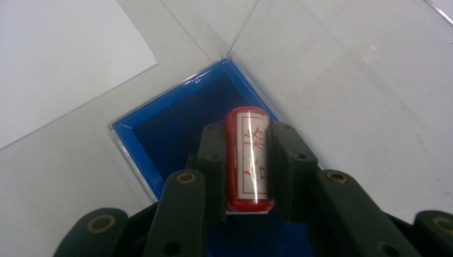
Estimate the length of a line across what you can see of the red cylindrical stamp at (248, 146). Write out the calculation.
True size ≈ 4.3 cm
Edge pixels: (247, 106), (250, 211)
Size in the image = sqrt((250 - 247)^2 + (211 - 106)^2) = 105 px
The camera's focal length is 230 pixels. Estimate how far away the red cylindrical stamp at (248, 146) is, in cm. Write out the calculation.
Depth = focal length * true size / size in the image = 230 * 4.3 / 105 = 9.4 cm
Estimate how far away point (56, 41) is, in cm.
16.0
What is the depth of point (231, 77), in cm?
14.8
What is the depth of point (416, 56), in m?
0.189
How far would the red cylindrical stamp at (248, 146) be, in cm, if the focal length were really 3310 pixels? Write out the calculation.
Depth = focal length * true size / size in the image = 3310 * 4.3 / 105 = 135.6 cm
